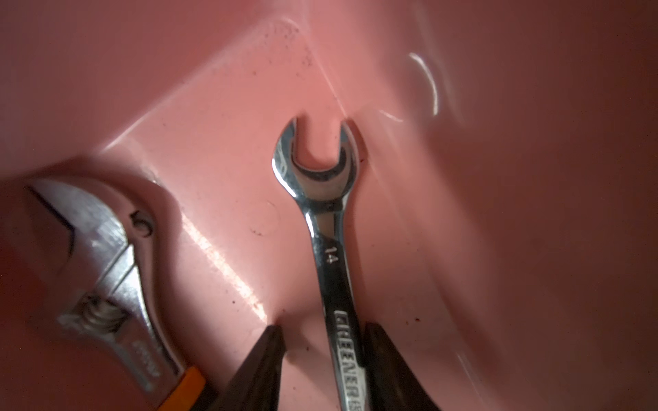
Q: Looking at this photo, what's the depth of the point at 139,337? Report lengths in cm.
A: 9.1 centimeters
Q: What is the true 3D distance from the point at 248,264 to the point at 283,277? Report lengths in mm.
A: 15 millimeters
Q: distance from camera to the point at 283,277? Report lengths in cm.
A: 9.3 centimeters
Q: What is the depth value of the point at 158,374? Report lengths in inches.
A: 3.7 inches
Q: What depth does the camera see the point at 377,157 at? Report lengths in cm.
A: 8.2 centimeters
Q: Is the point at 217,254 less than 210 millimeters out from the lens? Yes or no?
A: yes
